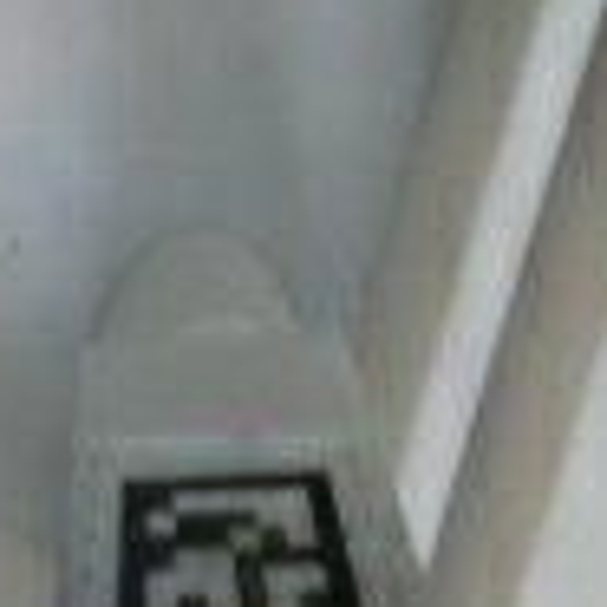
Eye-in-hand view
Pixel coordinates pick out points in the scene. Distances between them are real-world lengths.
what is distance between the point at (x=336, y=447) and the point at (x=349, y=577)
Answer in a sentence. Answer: In the real scene, the point at (x=336, y=447) and the point at (x=349, y=577) are separated by 1.4cm, point to point.
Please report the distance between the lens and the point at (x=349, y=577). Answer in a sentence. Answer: The distance between the lens and the point at (x=349, y=577) is 7.9cm.
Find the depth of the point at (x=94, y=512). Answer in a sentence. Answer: Along the camera's viewing axis, the point at (x=94, y=512) is 8.5cm out.
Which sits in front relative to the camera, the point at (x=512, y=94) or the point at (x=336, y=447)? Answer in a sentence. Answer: Measured from the camera, the closer of the point at (x=512, y=94) and the point at (x=336, y=447) is the point at (x=336, y=447).
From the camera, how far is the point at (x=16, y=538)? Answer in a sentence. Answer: The point at (x=16, y=538) lies at roughly 14.3cm from the camera.
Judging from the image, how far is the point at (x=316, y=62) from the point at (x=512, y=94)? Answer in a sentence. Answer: The distance from the point at (x=316, y=62) to the point at (x=512, y=94) is 2.9cm.
